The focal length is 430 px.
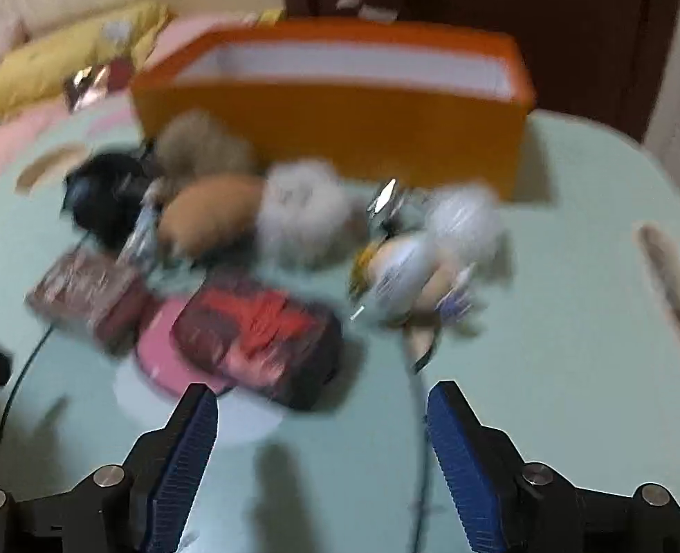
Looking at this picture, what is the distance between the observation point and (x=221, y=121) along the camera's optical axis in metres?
0.263

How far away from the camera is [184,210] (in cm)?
21.6

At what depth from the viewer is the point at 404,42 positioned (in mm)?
336

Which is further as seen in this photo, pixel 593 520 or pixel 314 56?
pixel 314 56

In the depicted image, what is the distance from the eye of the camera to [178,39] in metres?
0.766

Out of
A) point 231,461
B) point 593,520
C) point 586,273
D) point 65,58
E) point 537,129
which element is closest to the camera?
point 593,520

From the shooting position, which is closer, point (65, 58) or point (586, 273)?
point (586, 273)

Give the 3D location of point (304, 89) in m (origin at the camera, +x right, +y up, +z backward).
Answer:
(-0.020, 0.111, -0.238)

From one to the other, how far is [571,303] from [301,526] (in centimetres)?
17.9

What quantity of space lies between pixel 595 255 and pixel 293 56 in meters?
0.300

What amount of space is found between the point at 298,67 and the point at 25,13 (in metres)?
1.160

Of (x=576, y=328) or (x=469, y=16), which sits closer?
(x=576, y=328)

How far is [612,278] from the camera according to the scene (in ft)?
0.724

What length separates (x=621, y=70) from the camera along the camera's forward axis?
70.3cm

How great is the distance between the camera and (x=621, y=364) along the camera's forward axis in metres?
0.186

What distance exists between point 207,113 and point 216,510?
23.3 cm

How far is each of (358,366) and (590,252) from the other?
16.5 centimetres

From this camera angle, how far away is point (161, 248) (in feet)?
0.729

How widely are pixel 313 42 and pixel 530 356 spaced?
12.27 inches

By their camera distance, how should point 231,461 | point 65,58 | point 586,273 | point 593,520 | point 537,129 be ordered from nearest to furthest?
point 593,520
point 231,461
point 586,273
point 537,129
point 65,58

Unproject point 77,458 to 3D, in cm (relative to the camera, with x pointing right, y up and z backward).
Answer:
(-11.8, -8.3, -15.4)

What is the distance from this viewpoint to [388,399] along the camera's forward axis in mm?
180

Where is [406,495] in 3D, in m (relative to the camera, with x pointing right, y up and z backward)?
(0.027, -0.085, -0.150)
